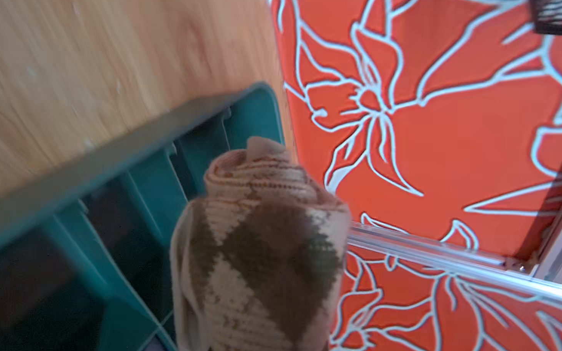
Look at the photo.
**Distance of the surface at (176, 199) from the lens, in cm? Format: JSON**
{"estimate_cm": 19.3}

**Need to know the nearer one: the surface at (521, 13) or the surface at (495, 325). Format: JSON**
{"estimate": "surface at (521, 13)"}

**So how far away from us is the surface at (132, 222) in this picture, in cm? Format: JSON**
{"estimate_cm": 22.4}

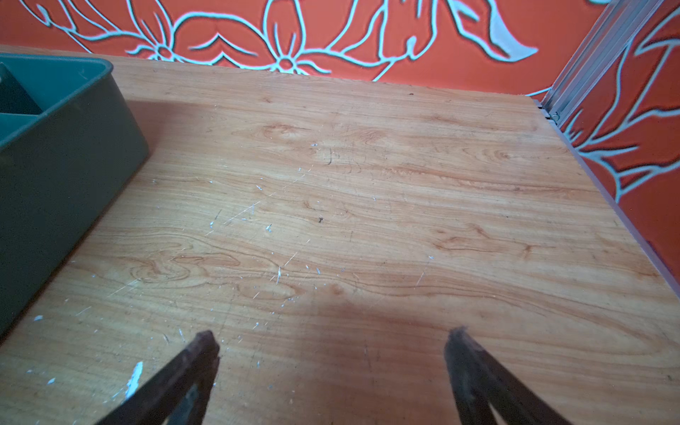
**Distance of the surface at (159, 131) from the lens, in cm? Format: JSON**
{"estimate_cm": 29.7}

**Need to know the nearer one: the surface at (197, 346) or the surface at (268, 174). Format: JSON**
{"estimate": "surface at (197, 346)"}

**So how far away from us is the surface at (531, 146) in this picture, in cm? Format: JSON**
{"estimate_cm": 29.7}

